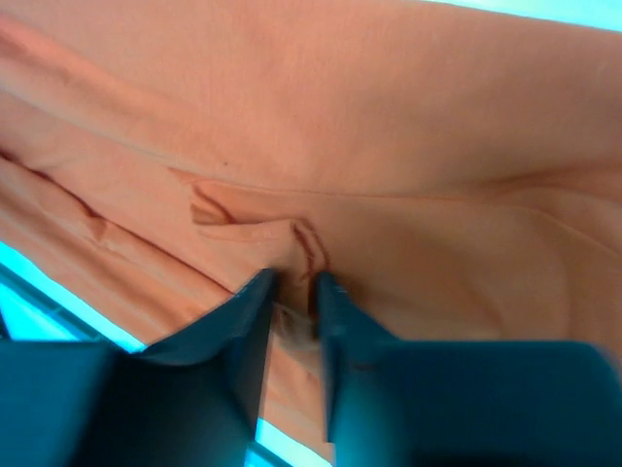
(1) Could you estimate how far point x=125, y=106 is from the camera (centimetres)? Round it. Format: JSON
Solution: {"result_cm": 18}
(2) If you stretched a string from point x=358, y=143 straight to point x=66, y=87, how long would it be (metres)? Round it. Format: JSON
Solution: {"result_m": 0.15}
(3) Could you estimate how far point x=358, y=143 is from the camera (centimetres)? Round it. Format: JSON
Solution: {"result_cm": 14}
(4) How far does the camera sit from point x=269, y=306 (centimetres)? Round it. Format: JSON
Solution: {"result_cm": 15}
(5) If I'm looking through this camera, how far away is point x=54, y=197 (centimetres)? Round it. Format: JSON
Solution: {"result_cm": 24}
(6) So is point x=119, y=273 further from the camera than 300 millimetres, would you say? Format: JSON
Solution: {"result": false}
